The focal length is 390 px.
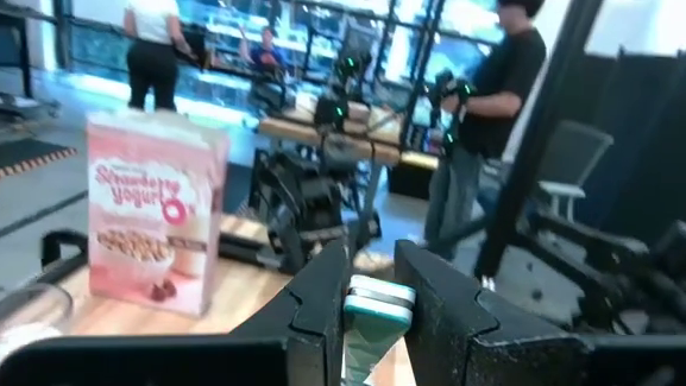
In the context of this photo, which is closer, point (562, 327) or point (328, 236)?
point (328, 236)

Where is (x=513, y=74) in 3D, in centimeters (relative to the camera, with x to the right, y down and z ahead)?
(92.8, -65.0, 211.1)

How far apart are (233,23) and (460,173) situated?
10.840 feet

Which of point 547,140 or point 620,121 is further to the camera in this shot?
point 620,121

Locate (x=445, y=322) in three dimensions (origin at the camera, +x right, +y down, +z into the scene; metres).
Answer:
(0.018, 0.022, 0.067)

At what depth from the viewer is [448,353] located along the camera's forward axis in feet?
0.216

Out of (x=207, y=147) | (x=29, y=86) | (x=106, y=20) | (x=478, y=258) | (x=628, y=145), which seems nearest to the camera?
(x=207, y=147)

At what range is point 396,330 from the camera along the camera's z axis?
9.1cm

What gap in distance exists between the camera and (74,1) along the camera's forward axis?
171.82 inches

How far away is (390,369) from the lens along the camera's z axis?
632mm

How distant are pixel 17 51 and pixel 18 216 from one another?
215.3 cm

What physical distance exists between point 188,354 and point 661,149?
12.131 ft

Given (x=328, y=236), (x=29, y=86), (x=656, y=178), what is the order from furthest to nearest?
(x=29, y=86)
(x=656, y=178)
(x=328, y=236)

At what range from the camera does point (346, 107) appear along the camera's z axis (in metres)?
2.316

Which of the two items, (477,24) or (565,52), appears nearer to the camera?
(565,52)

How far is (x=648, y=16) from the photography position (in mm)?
3409

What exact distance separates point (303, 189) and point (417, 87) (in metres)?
1.982

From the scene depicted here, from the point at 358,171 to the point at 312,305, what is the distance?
2.111ft

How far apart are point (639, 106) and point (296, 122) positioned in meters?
2.793

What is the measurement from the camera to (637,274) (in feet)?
2.349

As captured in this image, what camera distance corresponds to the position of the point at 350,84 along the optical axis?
2.336 metres

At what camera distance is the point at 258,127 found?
2172 millimetres

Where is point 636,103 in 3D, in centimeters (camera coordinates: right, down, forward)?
(238.8, -72.6, 314.6)
